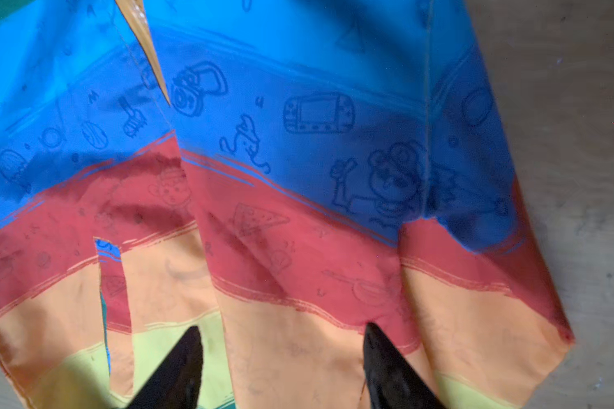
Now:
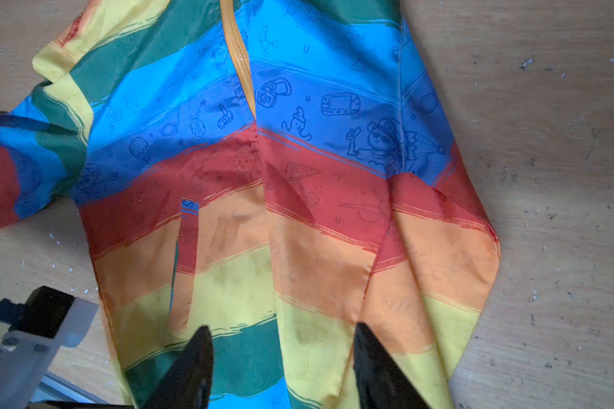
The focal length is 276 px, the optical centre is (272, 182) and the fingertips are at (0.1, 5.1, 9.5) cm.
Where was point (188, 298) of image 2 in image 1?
[129, 359]
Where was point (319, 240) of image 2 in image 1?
[293, 322]
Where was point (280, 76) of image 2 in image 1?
[205, 60]
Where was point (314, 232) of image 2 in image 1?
[285, 311]
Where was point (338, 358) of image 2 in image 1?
out of view
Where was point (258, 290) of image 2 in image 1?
[215, 368]
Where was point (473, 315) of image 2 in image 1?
out of view
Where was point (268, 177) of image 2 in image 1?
[206, 232]
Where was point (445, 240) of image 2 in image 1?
[481, 317]
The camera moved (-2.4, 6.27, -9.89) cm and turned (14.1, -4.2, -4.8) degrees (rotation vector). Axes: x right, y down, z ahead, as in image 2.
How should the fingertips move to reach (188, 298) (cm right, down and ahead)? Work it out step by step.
In image 1: (129, 359)
Lens distortion: small
Corrected for the turn = (129, 359) rotated by (-14.1, 4.2, 4.8) degrees = (107, 449)
Parallax in y = 449 - 298 = 151 px
Pixels from centre = 449 - 182 = 267 px
Depth = (focal length * move down - pixels from centre * move ahead) / parallax = (276 * 6.27 - 267 * (-9.89)) / 151 = (1730.52 - (-2640.63)) / 151 = 4371.15 / 151 = 28.9 cm
Right of the camera ~ -8.9 cm
Down from the camera ~ 11.3 cm
From the fingertips = (right, down, depth) - fingertips = (-8.9, 11.3, 28.9) - (0.1, 5.1, 9.5) = (-9.0, 6.2, 19.4) cm
Would the fingertips close on that exact spot? no
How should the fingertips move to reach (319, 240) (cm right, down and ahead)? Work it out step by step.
In image 1: (293, 322)
Lens distortion: small
Corrected for the turn = (293, 322) rotated by (-14.1, 4.2, 4.8) degrees = (302, 426)
Parallax in y = 426 - 240 = 186 px
Pixels from centre = 426 - 182 = 244 px
Depth = (focal length * move down - pixels from centre * move ahead) / parallax = (276 * 6.27 - 244 * (-9.89)) / 186 = (1730.52 - (-2413.16)) / 186 = 4143.68 / 186 = 22.3 cm
Right of the camera ~ 3.7 cm
Down from the camera ~ 4.3 cm
From the fingertips = (right, down, depth) - fingertips = (3.7, 4.3, 22.3) - (0.1, 5.1, 9.5) = (3.6, -0.8, 12.8) cm
Would the fingertips close on that exact spot? no
